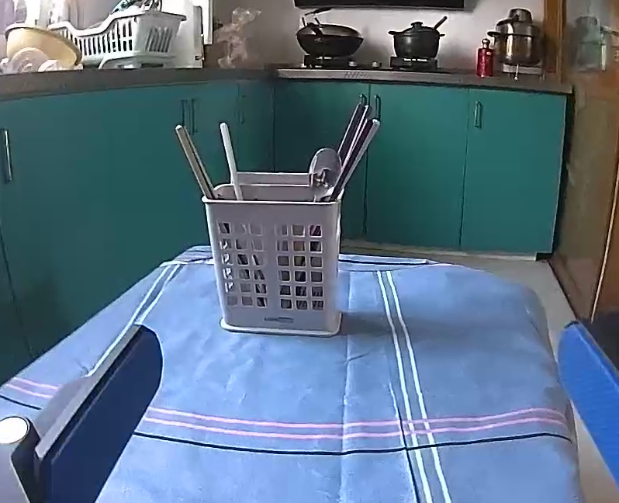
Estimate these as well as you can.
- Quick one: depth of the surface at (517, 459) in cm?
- Approximately 34 cm.
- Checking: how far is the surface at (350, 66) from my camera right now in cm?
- Maybe 208 cm.
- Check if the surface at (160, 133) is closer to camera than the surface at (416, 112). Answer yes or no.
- Yes
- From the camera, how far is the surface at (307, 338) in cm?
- About 54 cm from the camera.
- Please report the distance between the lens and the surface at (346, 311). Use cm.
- It's roughly 60 cm from the lens.
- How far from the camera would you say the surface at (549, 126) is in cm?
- 179 cm, roughly.
